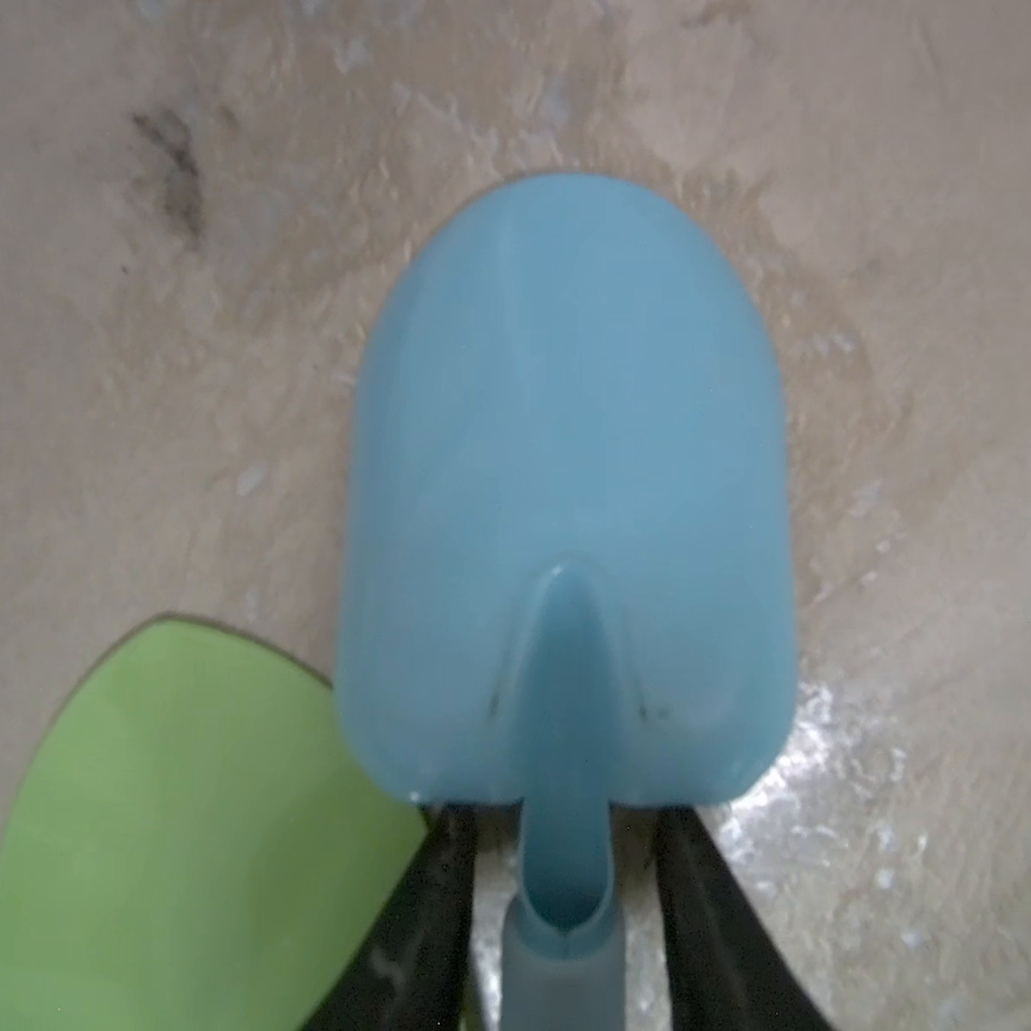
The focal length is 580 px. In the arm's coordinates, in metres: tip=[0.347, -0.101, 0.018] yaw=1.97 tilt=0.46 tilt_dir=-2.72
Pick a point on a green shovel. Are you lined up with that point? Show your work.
Green shovel: pixel (184, 804)
Spot straight below the gripper: (573, 826)
Error right in the image ≈ -0.067 m
Error up in the image ≈ 0.002 m
Image right, in the arm's axes = (cos(yaw), sin(yaw)) = (cos(1.97), sin(1.97)) = (-0.389, 0.921)
Image up, in the arm's axes = (-sin(yaw), cos(yaw)) = (-0.921, -0.389)
Move = error right · image right + error up · image up = -0.067 · (-0.389, 0.921) + 0.002 · (-0.921, -0.389) = (0.024, -0.062) m
New position = tip + move = (0.347, -0.101) + (0.024, -0.062) = (0.371, -0.163) m
Distance to move = √(0.024² + (-0.062)²) = 0.066 m
Lined up (within 0.02 m)? 0.066 ≥ 0.02, so no
